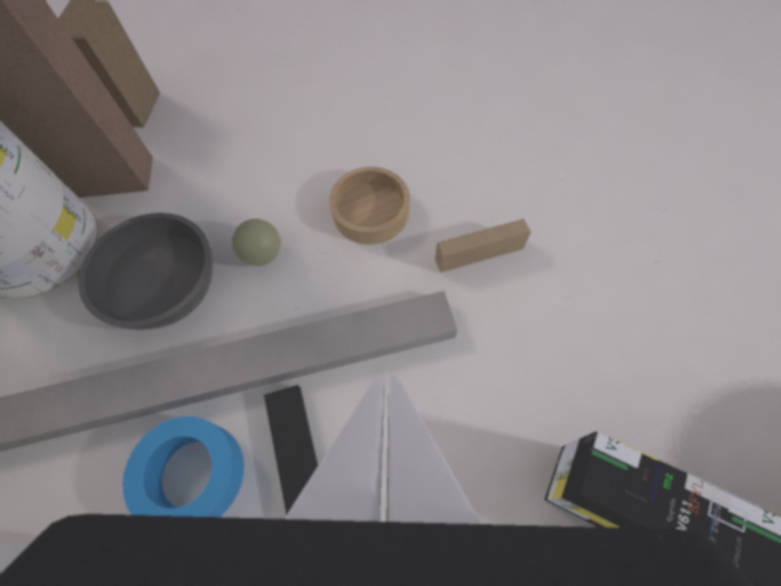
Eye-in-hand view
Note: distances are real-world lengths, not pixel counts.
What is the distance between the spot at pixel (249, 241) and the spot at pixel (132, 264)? 0.082 m
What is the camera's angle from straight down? 26°
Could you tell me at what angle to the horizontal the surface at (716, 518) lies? 0°
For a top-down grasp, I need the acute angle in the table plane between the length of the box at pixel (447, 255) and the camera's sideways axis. 17°
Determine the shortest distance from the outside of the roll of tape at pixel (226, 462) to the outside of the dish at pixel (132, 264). 0.055 m
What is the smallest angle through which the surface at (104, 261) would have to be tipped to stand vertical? 18°
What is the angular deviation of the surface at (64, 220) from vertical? 0°
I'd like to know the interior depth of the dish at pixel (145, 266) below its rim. 0.014 m
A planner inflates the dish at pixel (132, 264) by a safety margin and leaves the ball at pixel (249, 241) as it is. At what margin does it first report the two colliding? 0.012 m
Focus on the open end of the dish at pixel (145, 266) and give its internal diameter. 0.069 m
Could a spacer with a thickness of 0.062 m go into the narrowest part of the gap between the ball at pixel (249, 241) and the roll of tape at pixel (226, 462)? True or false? True
